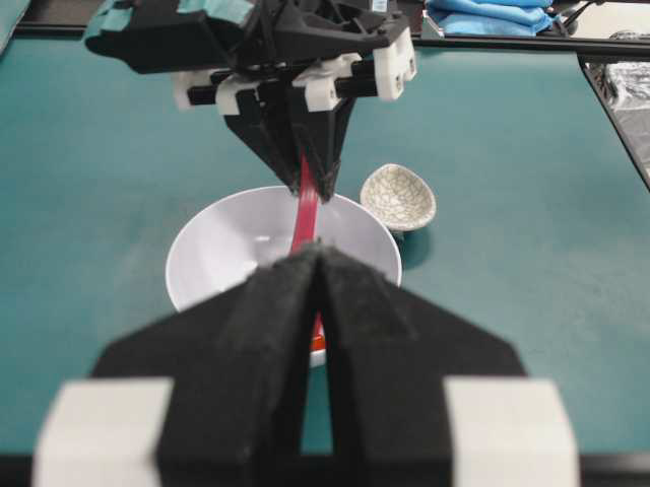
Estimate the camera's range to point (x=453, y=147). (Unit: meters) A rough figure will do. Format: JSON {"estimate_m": 0.58}
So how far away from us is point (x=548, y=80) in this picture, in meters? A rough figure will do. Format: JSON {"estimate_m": 0.69}
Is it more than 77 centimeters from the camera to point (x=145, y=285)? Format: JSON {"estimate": false}
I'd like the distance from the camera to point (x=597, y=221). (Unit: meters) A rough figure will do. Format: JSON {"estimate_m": 0.51}
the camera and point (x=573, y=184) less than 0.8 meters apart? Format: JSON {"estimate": true}
